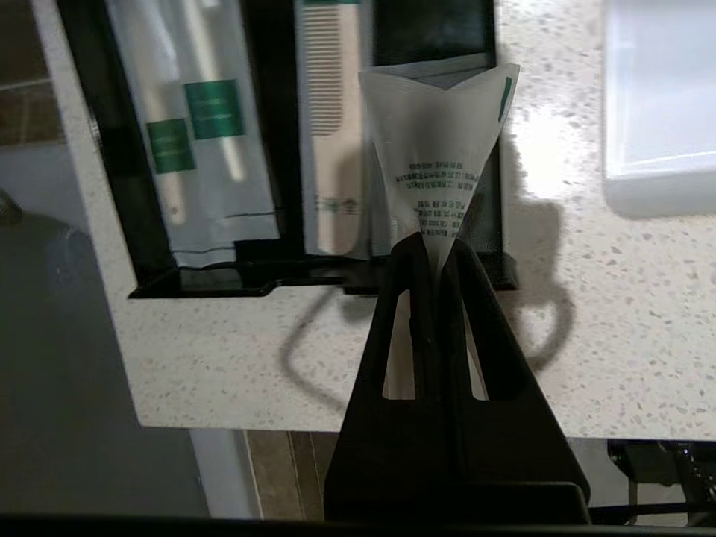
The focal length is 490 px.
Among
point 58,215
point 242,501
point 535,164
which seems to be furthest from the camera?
point 242,501

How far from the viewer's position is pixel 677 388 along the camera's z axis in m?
0.256

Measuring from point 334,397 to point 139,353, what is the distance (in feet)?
0.463

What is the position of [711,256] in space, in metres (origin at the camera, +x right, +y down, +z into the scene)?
(0.183, -0.006, 0.236)

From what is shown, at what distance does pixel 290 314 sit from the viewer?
0.311m

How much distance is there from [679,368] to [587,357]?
4.9cm

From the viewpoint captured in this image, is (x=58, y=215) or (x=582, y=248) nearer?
(x=582, y=248)

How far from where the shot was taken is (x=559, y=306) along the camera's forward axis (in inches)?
10.38

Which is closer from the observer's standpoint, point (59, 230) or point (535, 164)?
point (535, 164)

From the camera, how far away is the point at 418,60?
0.234m

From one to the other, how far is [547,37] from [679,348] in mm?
179

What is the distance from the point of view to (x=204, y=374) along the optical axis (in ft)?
1.100

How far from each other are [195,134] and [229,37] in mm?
54

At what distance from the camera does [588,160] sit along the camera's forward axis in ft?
0.793

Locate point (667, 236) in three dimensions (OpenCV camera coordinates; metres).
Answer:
(0.162, -0.017, 0.240)

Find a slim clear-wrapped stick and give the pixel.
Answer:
[436, 141]

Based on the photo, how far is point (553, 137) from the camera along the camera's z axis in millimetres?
244

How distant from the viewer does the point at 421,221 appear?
12.4 cm

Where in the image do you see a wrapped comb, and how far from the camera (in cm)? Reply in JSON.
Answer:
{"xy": [327, 112], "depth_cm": 25.3}
